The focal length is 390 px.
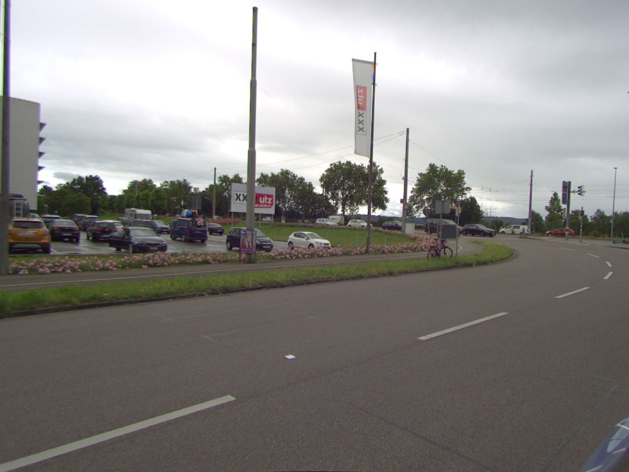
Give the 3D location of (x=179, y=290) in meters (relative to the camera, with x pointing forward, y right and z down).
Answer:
(9.09, -3.14, 1.22)

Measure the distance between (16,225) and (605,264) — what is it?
26911mm

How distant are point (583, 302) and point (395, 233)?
110 feet

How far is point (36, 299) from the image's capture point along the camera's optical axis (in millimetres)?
7425

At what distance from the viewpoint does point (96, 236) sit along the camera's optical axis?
28.0m

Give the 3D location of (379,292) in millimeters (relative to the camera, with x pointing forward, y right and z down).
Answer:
(9712, 1622, 1350)

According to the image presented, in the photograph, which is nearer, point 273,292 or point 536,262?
point 273,292

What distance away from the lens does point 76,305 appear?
7.62m

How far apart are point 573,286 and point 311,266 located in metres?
7.96

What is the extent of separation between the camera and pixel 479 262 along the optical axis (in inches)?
740

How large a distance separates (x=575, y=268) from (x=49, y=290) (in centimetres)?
1878

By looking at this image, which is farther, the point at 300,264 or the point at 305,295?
the point at 300,264

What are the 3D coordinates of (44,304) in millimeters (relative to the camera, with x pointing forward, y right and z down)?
(7412, -5105, 1244)

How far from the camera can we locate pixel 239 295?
30.5 ft

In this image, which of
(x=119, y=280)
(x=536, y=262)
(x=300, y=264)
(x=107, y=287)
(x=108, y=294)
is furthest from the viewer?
(x=536, y=262)

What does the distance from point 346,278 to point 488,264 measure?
31.0 ft

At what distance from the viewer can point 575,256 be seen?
22.6 metres

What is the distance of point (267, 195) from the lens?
6288 cm

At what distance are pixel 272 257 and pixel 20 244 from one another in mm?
11077

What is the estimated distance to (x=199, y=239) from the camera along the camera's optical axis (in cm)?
3329

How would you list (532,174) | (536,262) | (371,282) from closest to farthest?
(371,282), (536,262), (532,174)

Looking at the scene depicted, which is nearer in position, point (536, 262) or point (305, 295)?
point (305, 295)

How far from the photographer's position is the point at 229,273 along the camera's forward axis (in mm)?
11256
